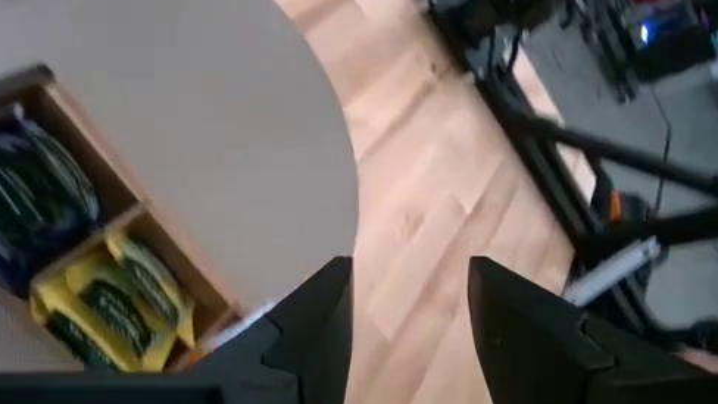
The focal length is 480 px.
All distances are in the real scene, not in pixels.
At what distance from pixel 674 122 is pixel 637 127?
0.888 meters

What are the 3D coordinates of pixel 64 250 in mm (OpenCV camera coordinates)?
(-138, 23, 224)

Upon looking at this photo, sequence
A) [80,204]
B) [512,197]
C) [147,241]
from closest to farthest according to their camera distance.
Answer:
[80,204] < [147,241] < [512,197]

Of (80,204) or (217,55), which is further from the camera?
(217,55)

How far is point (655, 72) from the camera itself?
3.596m

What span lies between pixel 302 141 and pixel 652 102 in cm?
490.8

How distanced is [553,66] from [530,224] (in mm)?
2777

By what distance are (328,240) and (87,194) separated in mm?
194

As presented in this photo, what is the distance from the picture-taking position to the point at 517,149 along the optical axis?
652 millimetres

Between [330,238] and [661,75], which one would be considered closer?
[330,238]

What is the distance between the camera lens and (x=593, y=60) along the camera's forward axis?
356.3 centimetres

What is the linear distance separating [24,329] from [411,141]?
0.367 metres

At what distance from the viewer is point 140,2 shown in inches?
13.40

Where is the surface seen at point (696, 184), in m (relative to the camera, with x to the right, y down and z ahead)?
(0.402, -0.021, 0.552)

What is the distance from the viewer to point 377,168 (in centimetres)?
46.1

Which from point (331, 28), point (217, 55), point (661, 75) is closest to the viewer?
point (217, 55)

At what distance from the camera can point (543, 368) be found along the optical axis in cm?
6.9

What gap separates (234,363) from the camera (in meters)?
0.061

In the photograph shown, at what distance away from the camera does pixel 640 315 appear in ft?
2.465

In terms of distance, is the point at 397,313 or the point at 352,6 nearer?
the point at 397,313

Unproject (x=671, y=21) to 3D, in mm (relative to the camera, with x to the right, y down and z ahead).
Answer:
(2352, -1362, 3479)

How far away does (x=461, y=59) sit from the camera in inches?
23.77

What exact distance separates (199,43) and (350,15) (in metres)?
0.187
